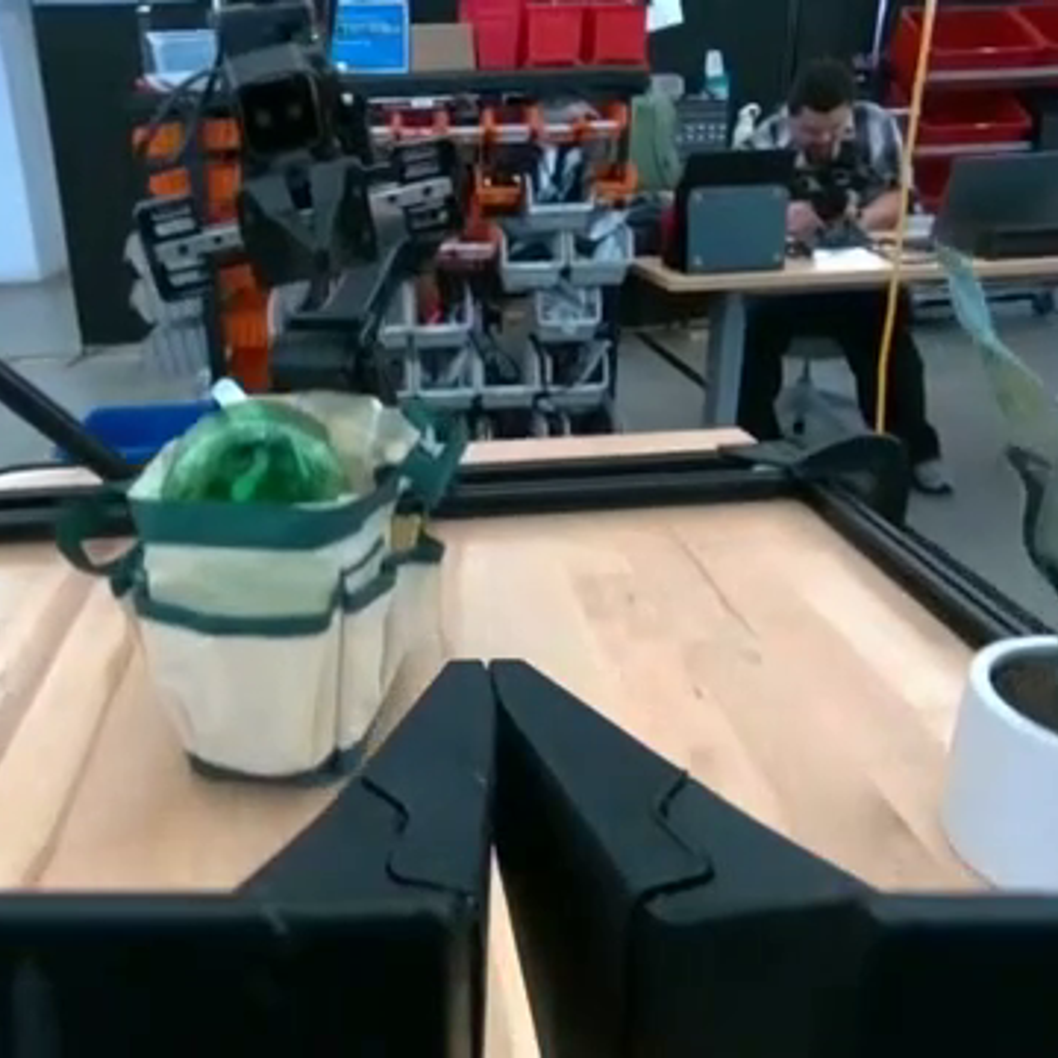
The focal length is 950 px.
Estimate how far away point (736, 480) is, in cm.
75.4
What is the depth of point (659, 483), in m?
0.759
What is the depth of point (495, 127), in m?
2.131
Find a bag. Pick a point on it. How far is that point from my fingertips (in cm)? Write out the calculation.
Where the fingertips would meet: pixel (481, 697), depth ≈ 10.9 cm
Bag: pixel (277, 598), depth ≈ 40.6 cm
Forward = object depth - fingertip depth = 40.6 - 10.9 = 29.7 cm
Right of the fingertips ≈ -5.8 cm
Down from the fingertips ≈ 0.8 cm
Straight-line distance = √(forward² + right² + down²) = √(29.7² + (-5.8)² + 0.8²) = 30.3 cm
